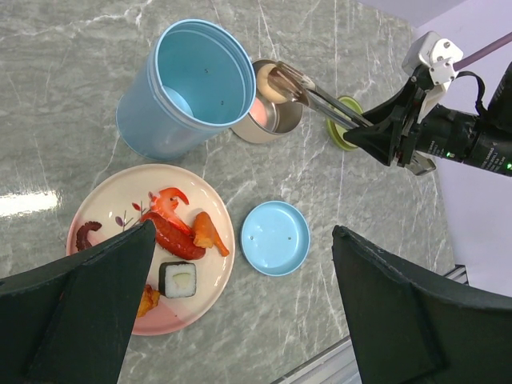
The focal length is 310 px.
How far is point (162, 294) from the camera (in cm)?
37.5
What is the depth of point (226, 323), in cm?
44.4
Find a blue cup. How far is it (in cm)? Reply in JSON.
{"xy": [193, 90], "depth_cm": 40.8}
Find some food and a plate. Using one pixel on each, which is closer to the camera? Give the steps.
Food: pixel (177, 276), depth ≈ 37.9 cm
Plate: pixel (274, 235), depth ≈ 49.5 cm
Depths: 37.9 < 49.5
Answer: food
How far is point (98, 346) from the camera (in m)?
0.10
